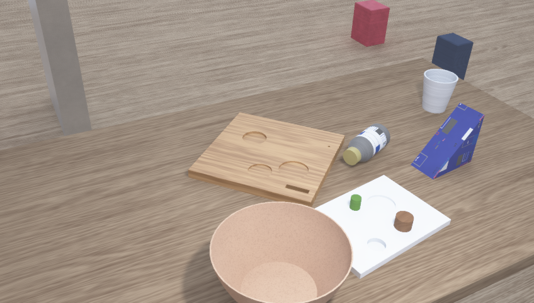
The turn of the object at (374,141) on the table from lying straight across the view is 50°.
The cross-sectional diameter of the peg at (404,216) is 3cm.
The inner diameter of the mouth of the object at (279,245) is 17cm.
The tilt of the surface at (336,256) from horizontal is 65°.
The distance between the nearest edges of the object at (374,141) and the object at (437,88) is 18cm.
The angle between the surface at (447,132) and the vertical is 46°.
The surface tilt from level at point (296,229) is 64°.
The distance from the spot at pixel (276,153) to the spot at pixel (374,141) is 18cm.
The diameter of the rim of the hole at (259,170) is 4cm.
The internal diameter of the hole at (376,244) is 3cm.
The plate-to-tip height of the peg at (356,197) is 2cm.
